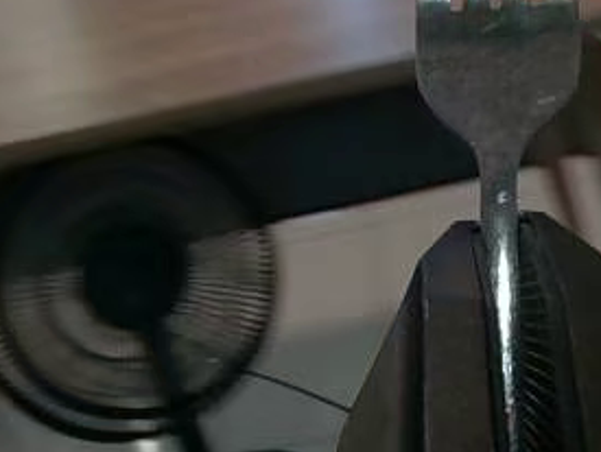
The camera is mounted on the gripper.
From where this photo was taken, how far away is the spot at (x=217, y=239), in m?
~0.94m.
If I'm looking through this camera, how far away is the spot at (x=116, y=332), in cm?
~97cm.
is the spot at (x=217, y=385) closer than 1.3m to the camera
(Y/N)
Y.
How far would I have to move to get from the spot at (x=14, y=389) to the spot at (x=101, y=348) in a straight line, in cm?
~9cm.
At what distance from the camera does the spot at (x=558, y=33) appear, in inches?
~5in.
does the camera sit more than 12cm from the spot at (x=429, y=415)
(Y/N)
N.
